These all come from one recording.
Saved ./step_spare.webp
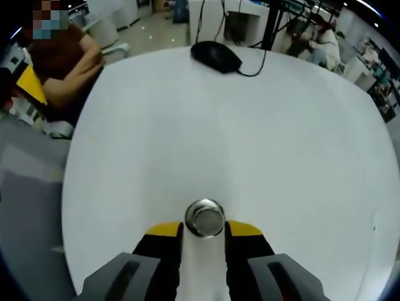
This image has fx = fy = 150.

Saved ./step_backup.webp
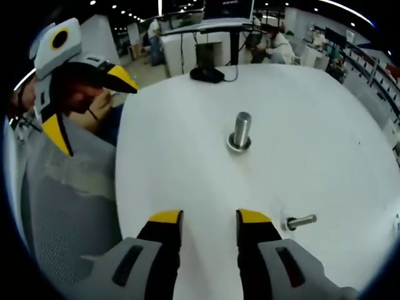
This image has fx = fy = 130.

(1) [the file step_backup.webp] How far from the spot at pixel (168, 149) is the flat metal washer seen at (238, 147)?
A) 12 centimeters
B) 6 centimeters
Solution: A
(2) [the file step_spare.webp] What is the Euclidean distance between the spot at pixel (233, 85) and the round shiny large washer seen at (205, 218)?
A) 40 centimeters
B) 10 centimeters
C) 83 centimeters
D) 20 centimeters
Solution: D
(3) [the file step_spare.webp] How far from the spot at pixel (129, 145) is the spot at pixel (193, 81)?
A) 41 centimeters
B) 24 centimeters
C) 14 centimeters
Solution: C
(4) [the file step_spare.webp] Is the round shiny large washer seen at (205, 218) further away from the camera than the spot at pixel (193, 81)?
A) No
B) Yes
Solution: A
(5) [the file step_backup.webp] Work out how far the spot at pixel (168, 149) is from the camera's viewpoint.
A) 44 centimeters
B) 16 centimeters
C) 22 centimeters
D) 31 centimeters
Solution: C
